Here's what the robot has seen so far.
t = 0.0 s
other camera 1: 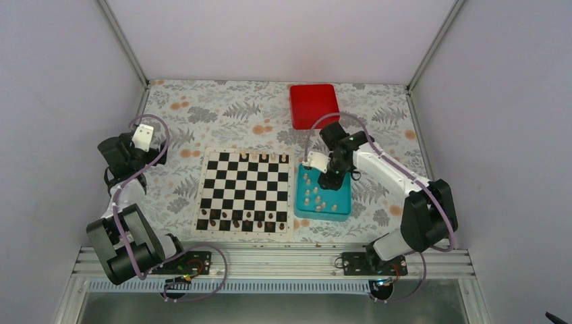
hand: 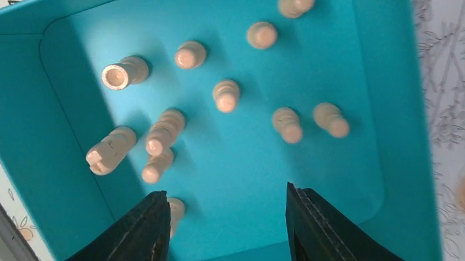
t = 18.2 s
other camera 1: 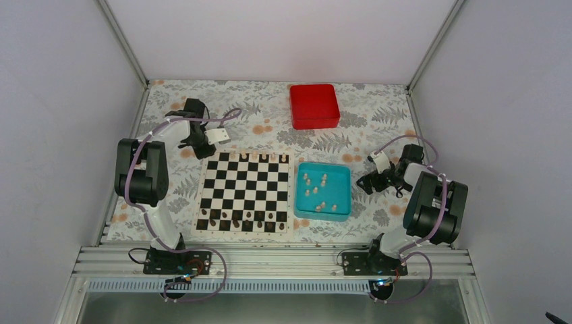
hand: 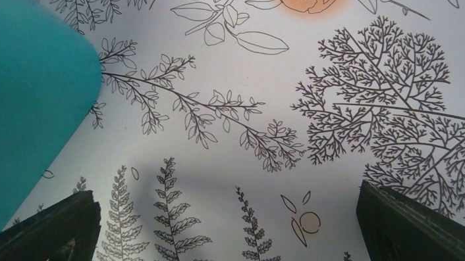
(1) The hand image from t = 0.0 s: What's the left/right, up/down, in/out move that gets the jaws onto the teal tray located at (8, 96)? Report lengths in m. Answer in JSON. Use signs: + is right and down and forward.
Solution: {"right_m": -0.110, "down_m": -0.017, "forward_m": 0.050}
